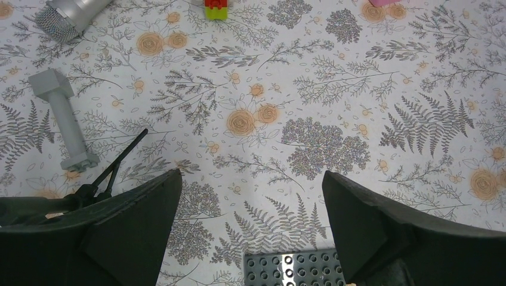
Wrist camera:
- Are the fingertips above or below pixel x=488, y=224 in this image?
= above
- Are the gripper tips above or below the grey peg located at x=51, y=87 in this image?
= below
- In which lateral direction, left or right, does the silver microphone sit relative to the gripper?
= left
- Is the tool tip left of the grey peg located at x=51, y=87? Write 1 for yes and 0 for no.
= 0
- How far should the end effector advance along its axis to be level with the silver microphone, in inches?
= 10.4
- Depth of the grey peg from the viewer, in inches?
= 12.9
